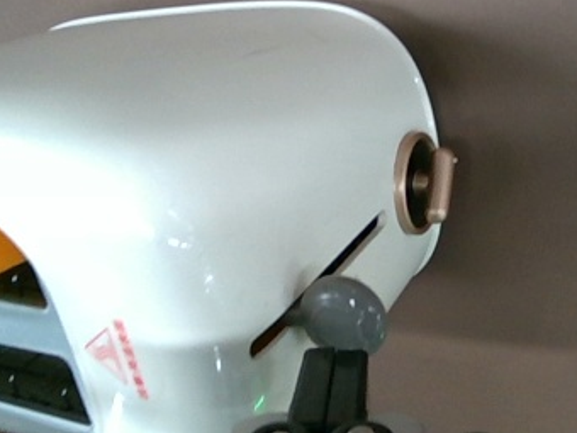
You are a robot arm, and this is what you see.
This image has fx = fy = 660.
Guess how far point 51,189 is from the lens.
16.2 cm.
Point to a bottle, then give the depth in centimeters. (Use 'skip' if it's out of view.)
skip
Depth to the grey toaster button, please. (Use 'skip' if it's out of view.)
17.2 cm.
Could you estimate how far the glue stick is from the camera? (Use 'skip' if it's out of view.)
skip
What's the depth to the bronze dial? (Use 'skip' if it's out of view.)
24.2 cm.
